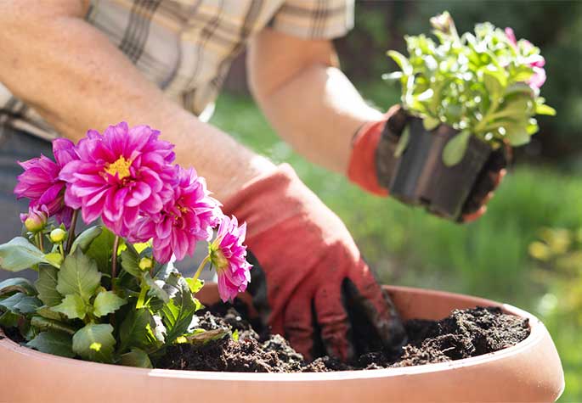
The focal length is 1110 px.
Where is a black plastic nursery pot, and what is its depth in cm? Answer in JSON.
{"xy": [433, 171], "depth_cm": 124.9}
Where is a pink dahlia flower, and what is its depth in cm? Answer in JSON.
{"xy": [120, 176], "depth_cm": 81.6}
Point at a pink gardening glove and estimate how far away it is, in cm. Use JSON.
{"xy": [310, 271], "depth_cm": 104.2}
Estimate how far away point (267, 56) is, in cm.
151.2
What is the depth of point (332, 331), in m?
1.03
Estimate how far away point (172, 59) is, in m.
1.31
